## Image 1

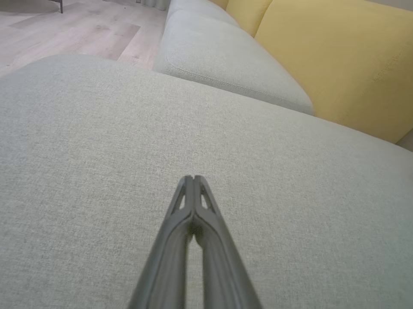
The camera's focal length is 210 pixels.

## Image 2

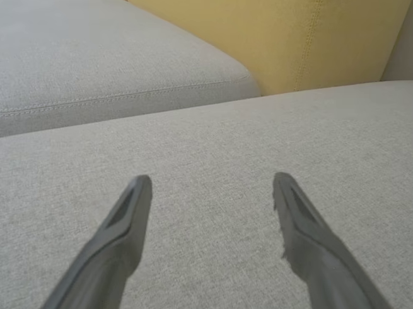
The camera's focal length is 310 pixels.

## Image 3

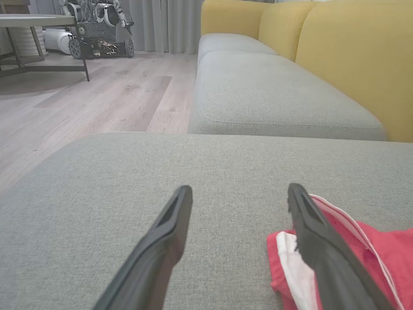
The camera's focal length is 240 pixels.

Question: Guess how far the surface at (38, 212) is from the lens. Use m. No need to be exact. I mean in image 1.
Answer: 0.16 m.

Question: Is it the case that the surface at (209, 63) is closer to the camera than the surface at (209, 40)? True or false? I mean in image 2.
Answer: True.

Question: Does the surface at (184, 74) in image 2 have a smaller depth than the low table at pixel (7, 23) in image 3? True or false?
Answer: True.

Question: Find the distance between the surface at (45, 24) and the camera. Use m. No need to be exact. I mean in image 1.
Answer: 1.40 m.

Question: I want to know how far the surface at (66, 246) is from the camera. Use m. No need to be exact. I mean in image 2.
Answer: 0.19 m.

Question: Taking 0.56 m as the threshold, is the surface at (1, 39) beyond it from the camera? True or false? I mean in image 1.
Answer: True.

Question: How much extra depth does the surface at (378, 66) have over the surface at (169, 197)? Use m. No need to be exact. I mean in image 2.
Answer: 0.48 m.

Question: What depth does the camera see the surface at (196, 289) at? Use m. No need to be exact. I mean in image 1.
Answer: 0.16 m.

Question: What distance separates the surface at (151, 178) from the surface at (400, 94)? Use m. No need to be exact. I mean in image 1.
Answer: 0.80 m.

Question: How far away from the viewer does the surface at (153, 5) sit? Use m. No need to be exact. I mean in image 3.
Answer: 3.32 m.

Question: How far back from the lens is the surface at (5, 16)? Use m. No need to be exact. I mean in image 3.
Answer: 1.68 m.

